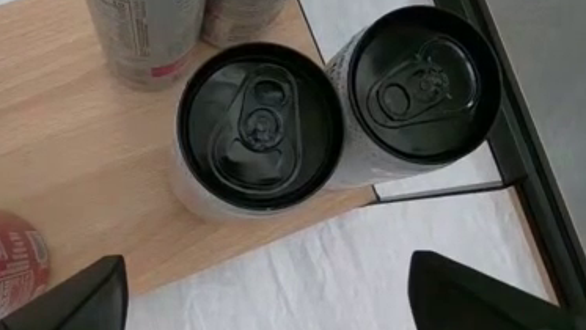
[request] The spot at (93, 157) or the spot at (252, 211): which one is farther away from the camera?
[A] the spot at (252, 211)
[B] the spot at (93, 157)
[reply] [B] the spot at (93, 157)
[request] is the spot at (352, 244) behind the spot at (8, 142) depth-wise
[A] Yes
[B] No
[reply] [A] Yes
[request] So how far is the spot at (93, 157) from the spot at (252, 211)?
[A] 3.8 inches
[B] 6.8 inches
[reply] [B] 6.8 inches
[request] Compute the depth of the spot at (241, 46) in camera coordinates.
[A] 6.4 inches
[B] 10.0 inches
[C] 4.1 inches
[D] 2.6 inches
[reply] [A] 6.4 inches
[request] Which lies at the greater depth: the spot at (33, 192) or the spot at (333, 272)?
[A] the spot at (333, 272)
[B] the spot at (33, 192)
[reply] [A] the spot at (333, 272)
